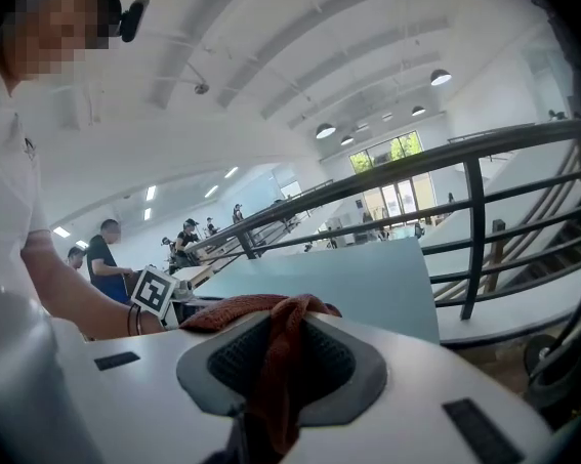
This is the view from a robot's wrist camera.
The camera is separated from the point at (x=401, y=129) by 4.99 m.
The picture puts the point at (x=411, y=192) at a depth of 6.21 m.
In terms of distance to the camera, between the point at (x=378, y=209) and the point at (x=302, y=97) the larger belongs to the point at (x=378, y=209).
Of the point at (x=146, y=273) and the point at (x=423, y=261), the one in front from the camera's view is the point at (x=146, y=273).
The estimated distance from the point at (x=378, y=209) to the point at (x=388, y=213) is 0.57 m.
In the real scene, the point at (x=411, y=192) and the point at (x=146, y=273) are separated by 8.66 m, point to point.
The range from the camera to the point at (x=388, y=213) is 7.18 m.
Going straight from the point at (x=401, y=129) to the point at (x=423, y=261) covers 7.56 m.
